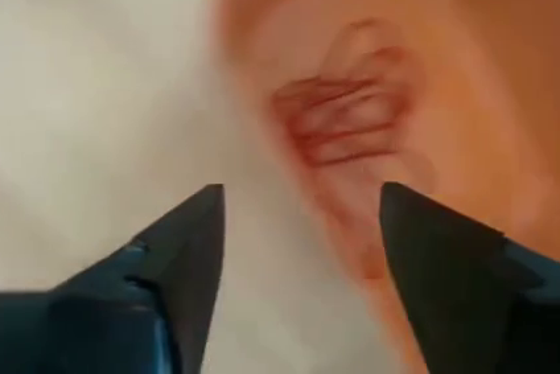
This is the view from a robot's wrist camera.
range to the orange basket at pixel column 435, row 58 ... 23.6 cm
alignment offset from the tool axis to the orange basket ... right by 8.8 cm / up by 1.2 cm
